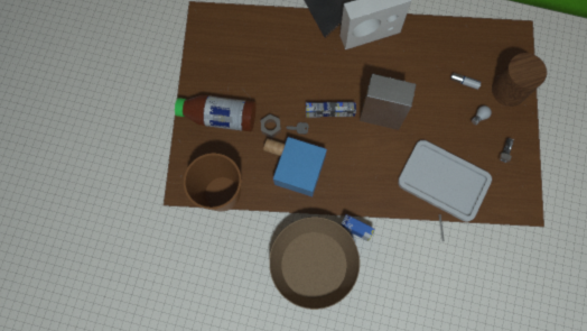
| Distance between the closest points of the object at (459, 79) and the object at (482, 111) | 0.034m |
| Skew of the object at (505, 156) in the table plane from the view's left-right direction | 69 deg |
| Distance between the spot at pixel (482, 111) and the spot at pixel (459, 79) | 0.070m |
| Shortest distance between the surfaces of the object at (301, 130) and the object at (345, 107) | 0.011m |
